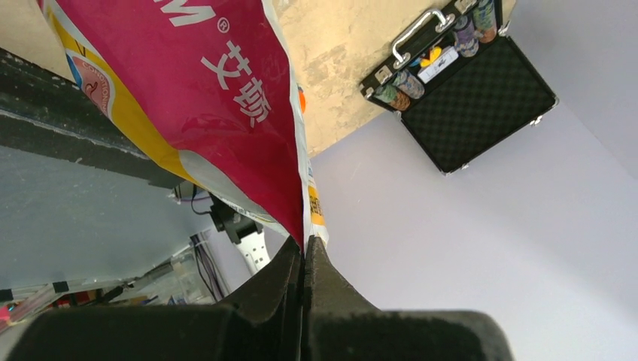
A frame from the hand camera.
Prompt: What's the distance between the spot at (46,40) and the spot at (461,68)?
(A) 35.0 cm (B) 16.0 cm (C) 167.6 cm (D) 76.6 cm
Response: (D)

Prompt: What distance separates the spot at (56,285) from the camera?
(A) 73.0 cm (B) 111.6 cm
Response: (A)

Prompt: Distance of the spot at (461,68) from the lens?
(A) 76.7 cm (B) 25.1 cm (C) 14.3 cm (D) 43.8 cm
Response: (A)

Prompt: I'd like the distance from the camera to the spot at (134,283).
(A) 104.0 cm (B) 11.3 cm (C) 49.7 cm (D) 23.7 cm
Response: (A)

